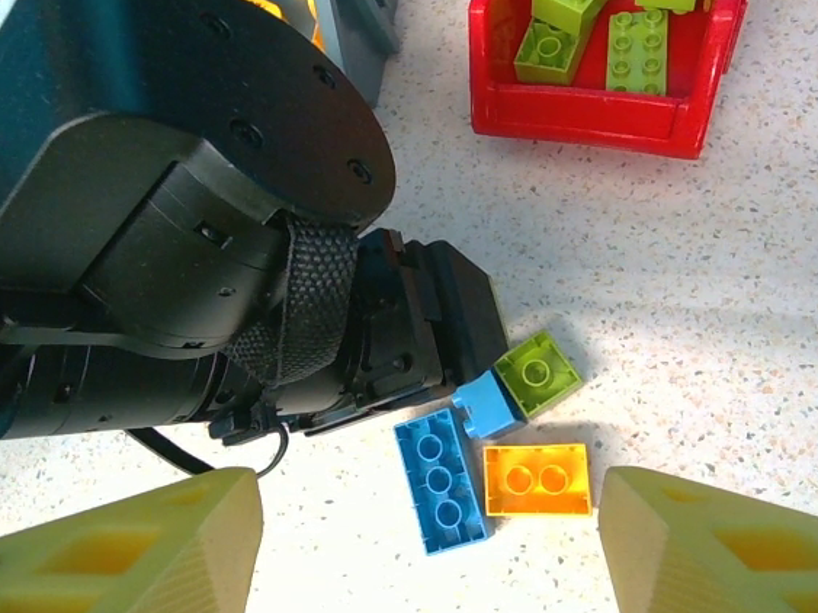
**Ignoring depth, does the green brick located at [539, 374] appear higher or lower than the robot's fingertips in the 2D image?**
higher

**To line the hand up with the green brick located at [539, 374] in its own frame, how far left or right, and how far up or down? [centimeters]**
right: 5.6 cm, then down: 9.2 cm

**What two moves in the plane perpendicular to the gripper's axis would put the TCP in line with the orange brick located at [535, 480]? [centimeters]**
right: 5.2 cm, then down: 12.8 cm

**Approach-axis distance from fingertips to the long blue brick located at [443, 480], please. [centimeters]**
14.1 cm

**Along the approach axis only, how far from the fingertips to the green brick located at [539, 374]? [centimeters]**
16.4 cm

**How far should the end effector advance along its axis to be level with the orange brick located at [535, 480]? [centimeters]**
13.0 cm

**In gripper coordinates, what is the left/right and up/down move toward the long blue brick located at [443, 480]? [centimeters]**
right: 0.9 cm, then down: 14.0 cm

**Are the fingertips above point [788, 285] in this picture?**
no

